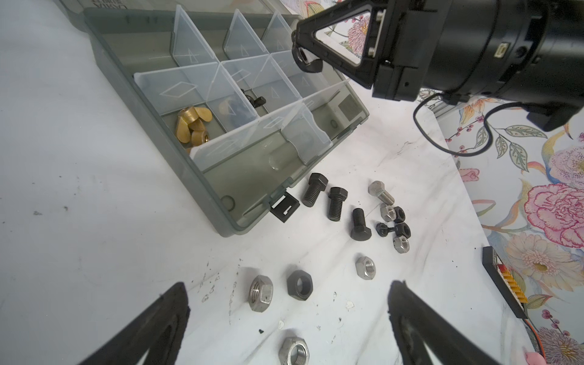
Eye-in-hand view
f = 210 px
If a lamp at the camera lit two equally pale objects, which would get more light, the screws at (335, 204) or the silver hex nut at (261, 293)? The silver hex nut.
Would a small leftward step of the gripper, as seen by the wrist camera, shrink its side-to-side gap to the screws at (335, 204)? No.
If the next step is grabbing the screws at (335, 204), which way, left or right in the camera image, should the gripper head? Right.
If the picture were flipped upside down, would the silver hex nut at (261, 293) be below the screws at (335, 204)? No.
